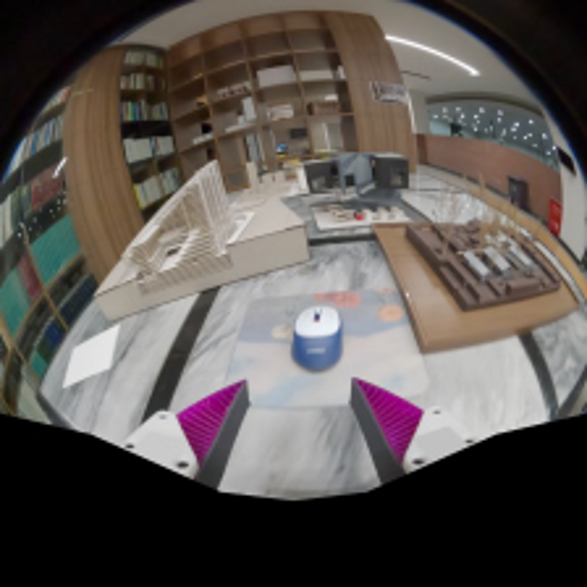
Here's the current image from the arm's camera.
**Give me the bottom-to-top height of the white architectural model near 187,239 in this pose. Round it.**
I'd say 23 cm.

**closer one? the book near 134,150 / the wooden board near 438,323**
It looks like the wooden board is nearer.

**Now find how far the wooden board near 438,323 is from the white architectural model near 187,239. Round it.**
The distance is about 54 cm.

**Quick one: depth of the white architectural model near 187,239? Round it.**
50 cm, roughly.

